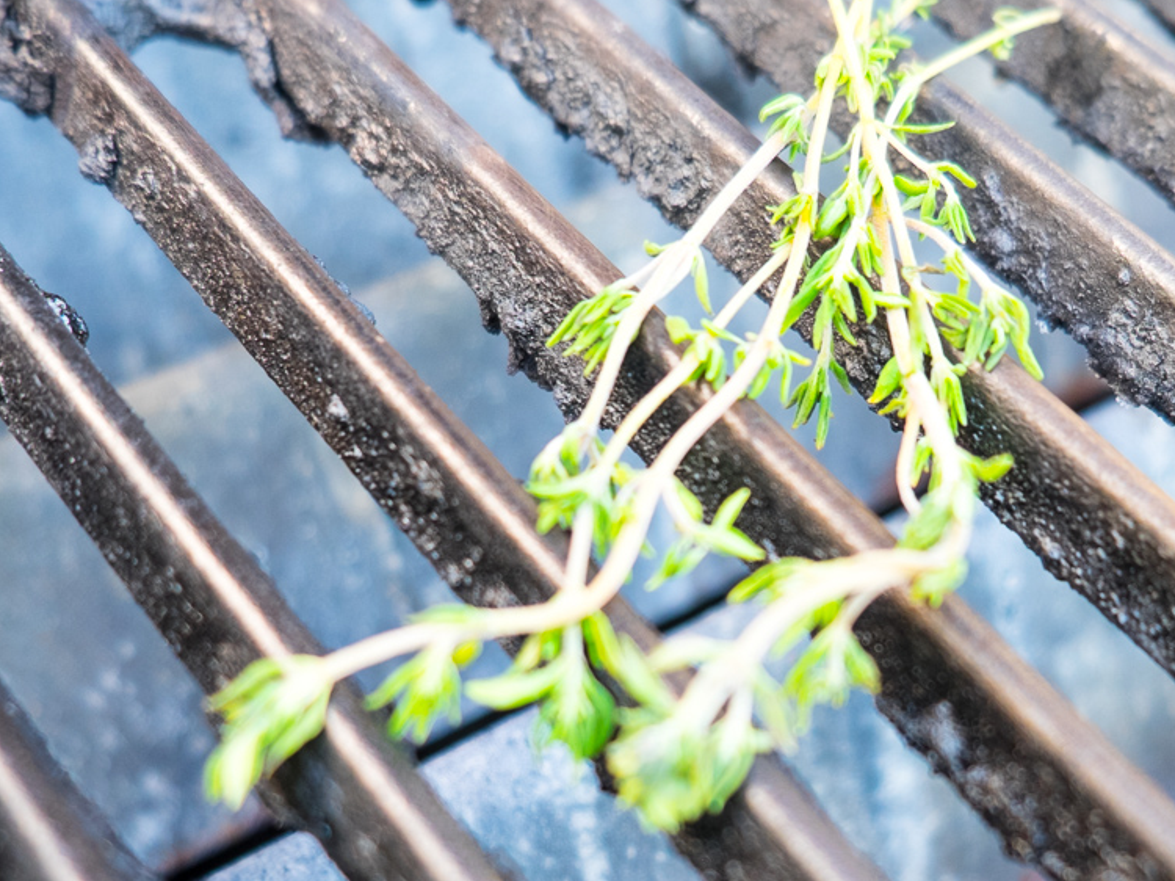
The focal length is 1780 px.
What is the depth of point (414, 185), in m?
0.18
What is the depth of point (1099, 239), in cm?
17.1
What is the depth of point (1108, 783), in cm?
13.7
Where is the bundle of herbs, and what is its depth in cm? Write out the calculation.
Location: (621, 502)
Edges: (237, 803), (1026, 13)
Size in the image = √((1026 − 237)² + (803 − 13)²) = 1117 px
Real size ≈ 9.0 cm
Depth = focal length × real size / size in the image = 1780 × 9.0 / 1117 = 14.3 cm
